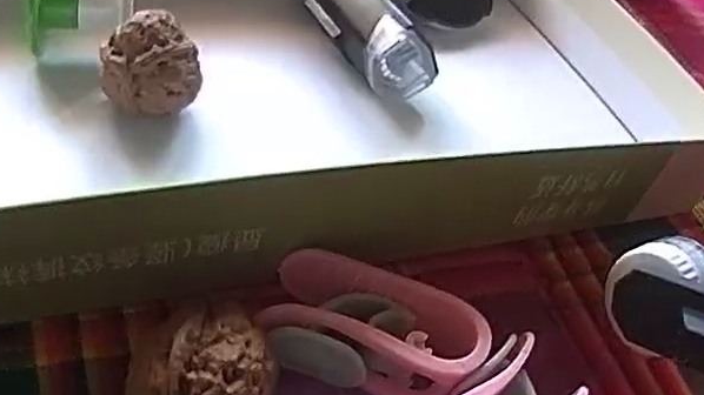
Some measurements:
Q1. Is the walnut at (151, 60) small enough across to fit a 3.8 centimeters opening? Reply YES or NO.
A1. YES

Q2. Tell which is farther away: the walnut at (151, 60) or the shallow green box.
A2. walnut

